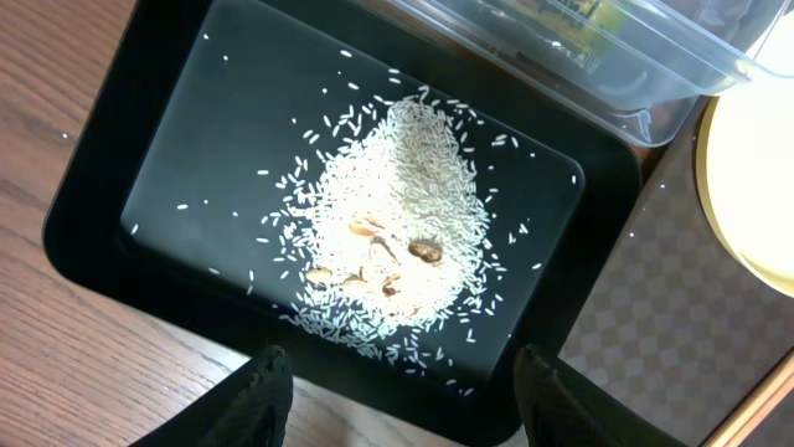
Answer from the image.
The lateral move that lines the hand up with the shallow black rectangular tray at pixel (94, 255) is 6.6 inches left.
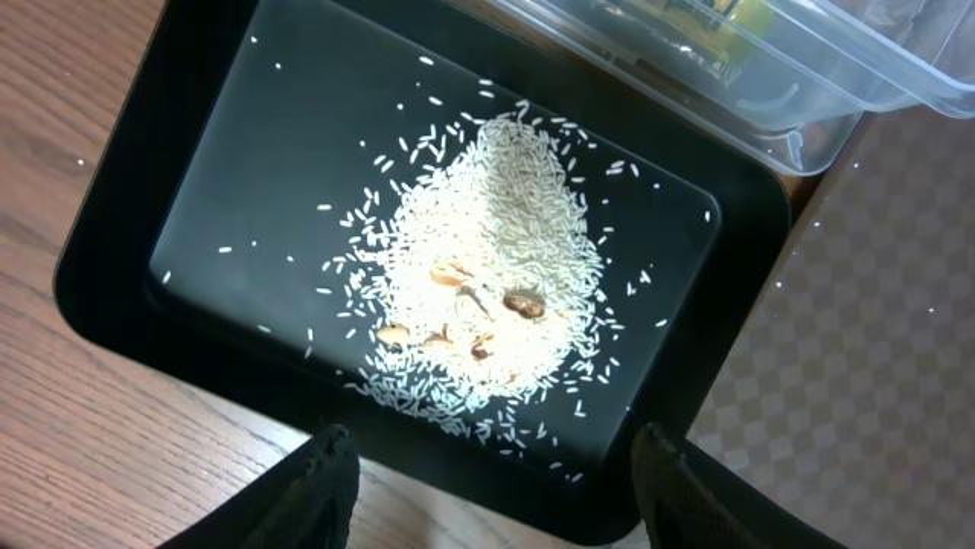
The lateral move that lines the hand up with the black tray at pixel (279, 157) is 4.0 inches left.
